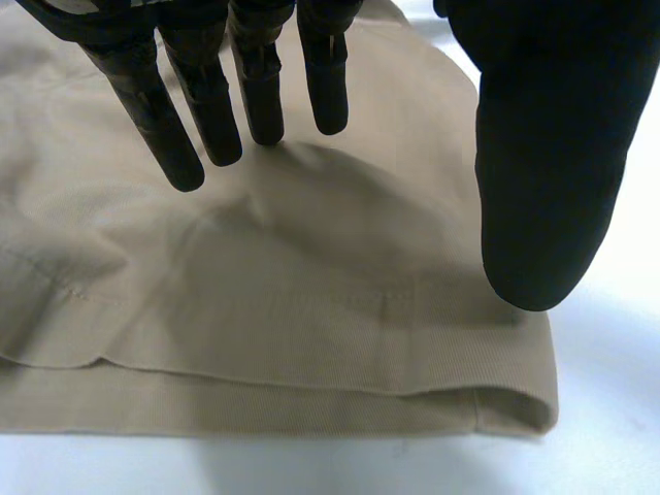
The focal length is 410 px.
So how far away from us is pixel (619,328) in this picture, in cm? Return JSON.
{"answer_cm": 16.2}
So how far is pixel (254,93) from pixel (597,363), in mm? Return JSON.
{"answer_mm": 170}
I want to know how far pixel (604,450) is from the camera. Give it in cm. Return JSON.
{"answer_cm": 13.9}
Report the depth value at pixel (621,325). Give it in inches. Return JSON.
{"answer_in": 6.4}
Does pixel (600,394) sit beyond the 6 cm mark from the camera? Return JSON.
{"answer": true}
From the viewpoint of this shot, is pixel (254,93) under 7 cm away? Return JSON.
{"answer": false}
